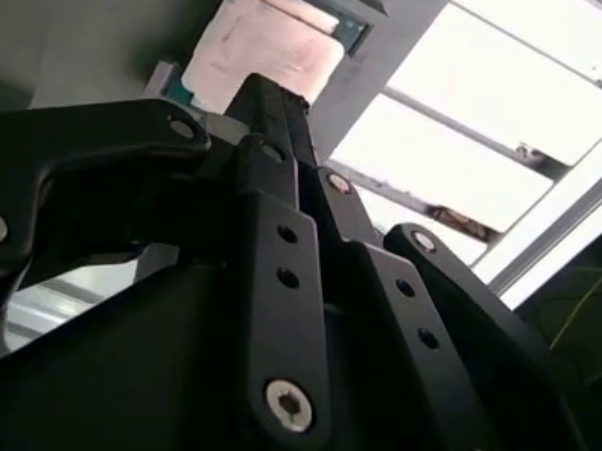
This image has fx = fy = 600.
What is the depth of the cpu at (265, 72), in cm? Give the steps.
Physical size ≈ 4.3 cm
Edges: (200, 36), (315, 99)
Apparent size = √((315 - 200)² + (99 - 36)²) = 131 px
Distance = focal length · physical size / apparent size = 600 · 4.3 / 131 = 19.7 cm
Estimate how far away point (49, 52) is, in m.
0.209
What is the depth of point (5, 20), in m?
0.203
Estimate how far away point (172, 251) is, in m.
0.114
